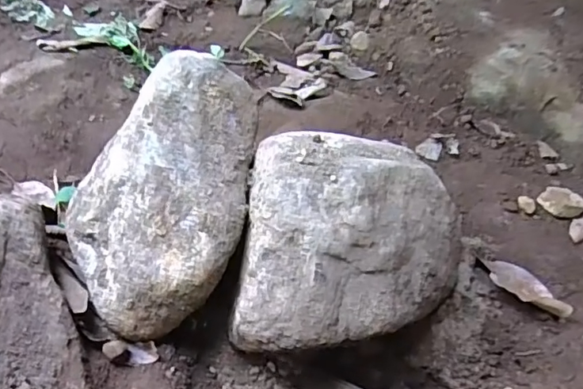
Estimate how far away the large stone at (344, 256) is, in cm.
51.6
